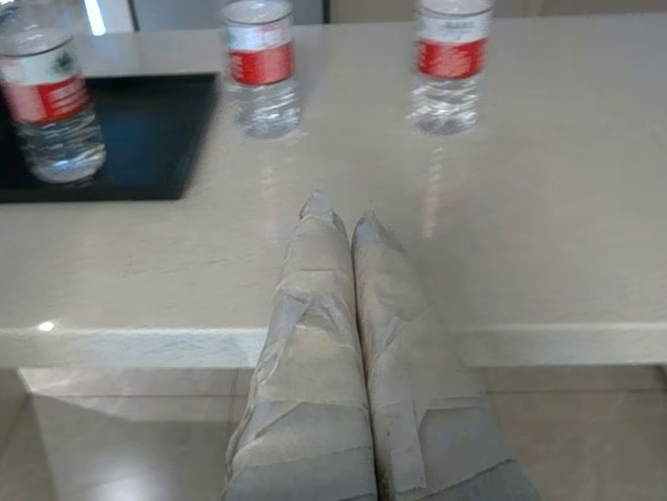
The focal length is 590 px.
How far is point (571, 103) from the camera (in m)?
0.616
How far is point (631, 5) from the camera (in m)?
1.327
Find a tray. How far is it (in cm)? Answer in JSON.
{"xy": [152, 107], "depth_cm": 64.7}
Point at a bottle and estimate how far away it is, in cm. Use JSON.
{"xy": [26, 25], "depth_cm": 44.9}
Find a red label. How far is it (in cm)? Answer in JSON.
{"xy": [447, 61], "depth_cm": 52.4}
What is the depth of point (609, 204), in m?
0.478
